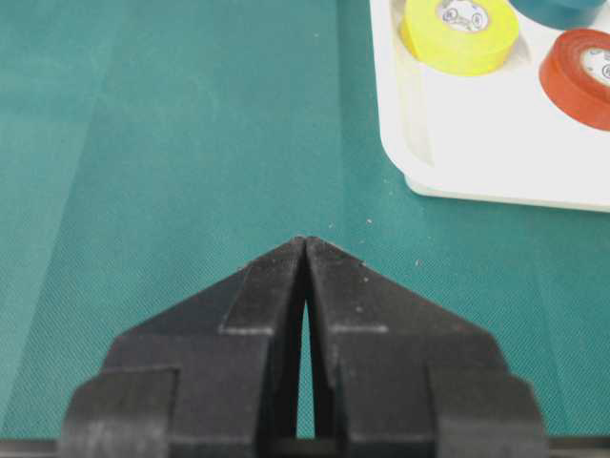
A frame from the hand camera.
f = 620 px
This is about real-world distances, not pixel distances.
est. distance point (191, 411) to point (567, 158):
33.1 centimeters.
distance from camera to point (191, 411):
7.1 centimeters.
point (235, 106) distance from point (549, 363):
21.1 centimeters.
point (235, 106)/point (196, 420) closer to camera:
Point (196, 420).
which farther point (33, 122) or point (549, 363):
Point (33, 122).
